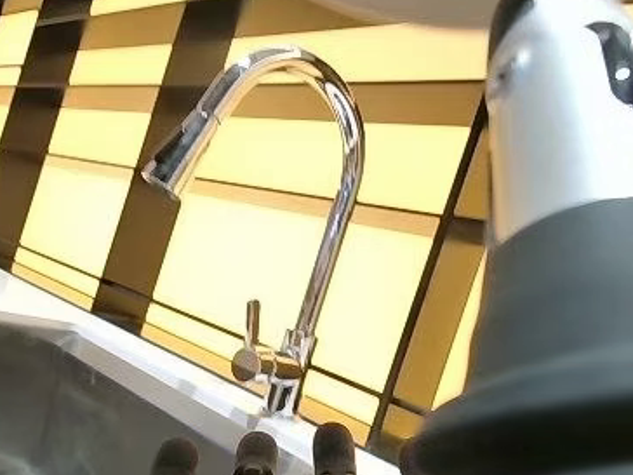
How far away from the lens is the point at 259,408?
0.550m

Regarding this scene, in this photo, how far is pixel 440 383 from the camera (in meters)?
0.549

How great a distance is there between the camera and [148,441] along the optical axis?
1.912ft

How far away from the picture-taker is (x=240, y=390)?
59.9 centimetres

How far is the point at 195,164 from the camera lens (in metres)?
0.459

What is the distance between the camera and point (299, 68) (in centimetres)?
51.5

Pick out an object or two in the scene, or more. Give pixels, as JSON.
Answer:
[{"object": "curved chrome gooseneck faucet", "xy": [352, 166]}]

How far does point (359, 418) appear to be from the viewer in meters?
0.591

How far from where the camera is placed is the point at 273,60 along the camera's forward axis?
1.601ft
